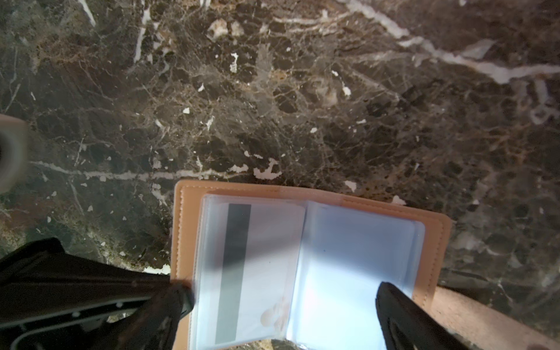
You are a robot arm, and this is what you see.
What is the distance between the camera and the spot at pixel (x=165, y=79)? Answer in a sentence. That's 15.7 centimetres.
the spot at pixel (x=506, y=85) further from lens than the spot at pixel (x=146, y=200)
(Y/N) N
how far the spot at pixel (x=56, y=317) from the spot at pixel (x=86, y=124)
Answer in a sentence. I get 16.9 centimetres.
